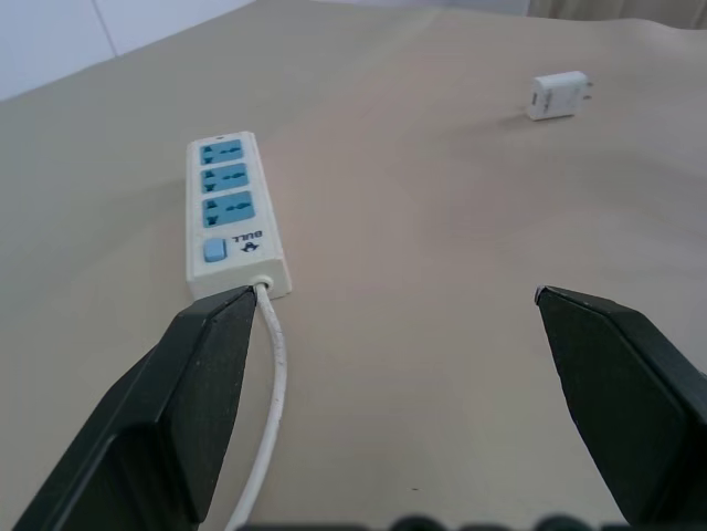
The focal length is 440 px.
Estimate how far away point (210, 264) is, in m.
0.25
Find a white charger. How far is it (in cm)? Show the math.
Pixel: (558, 95)
Opposite edges: (531, 99), (587, 91)
Size in the image = √((587 − 531)² + (99 − 91)²) = 57 px
True size ≈ 5.3 cm
Distance from the camera = focal length × true size / size in the image = 440 × 5.3 / 57 = 40.9 cm
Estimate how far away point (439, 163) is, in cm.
37.5
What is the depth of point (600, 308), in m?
0.08
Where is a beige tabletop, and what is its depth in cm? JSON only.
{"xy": [442, 253], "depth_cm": 29.3}
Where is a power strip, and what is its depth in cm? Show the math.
Pixel: (230, 215)
Opposite edges: (186, 226), (273, 212)
Size in the image = √((273 − 186)² + (226 − 212)²) = 88 px
True size ≈ 5.5 cm
Distance from the camera = focal length × true size / size in the image = 440 × 5.5 / 88 = 27.5 cm
